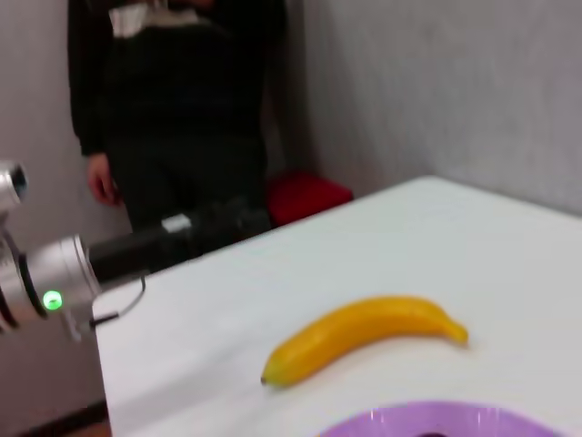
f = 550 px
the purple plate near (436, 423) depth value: 35.7 cm.
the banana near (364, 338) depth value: 52.7 cm.
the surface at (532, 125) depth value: 69.3 cm.
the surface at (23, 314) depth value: 42.5 cm.
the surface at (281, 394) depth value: 49.5 cm.
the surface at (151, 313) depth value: 70.2 cm.
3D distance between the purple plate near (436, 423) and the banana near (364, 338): 17.3 cm.
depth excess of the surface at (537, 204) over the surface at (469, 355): 25.2 cm.
